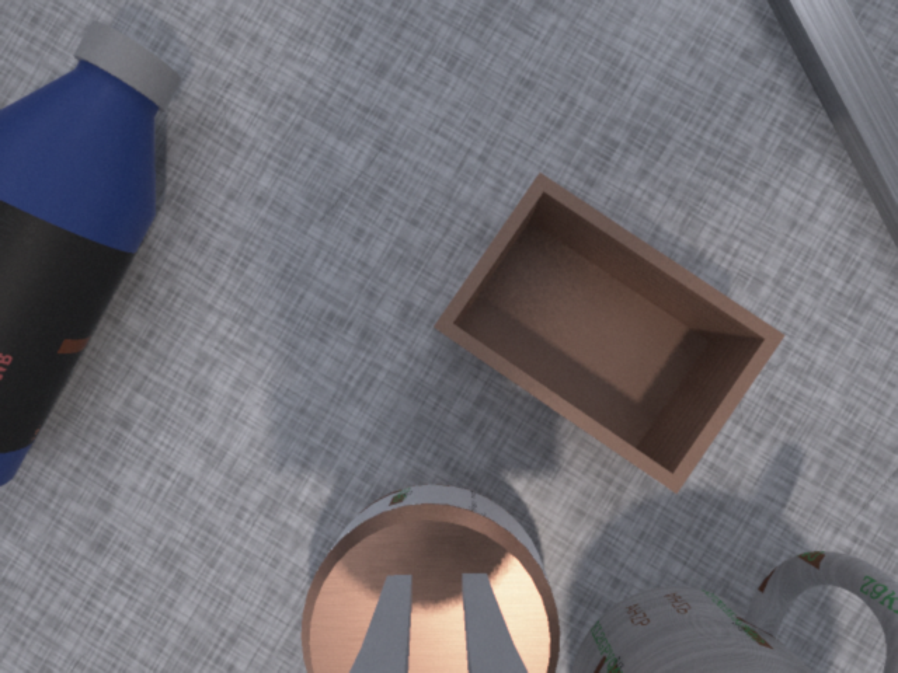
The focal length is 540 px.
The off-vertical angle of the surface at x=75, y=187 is 47°.
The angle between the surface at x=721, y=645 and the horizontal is 90°.
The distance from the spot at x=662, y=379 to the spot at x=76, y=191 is 20.8 cm.
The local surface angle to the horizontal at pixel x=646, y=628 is 89°.
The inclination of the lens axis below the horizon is 88°.
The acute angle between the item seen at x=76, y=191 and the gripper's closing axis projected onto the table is 61°.
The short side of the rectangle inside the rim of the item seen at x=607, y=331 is 5.0 cm.
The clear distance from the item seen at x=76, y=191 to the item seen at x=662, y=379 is 11.0 cm.
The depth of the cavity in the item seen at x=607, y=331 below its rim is 3.9 cm.
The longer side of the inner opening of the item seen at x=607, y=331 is 8.1 cm.
